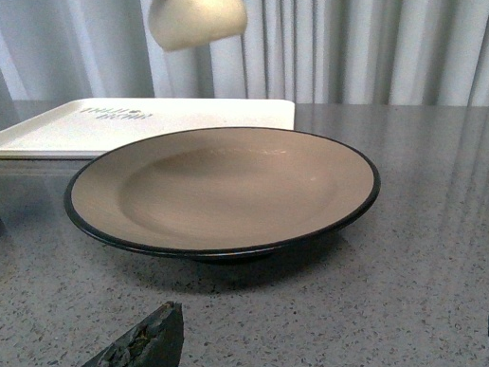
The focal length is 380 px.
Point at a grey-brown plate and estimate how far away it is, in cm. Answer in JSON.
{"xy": [222, 187], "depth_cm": 32.4}
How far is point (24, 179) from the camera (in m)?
0.391
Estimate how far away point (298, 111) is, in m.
0.651
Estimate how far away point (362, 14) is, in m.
0.623
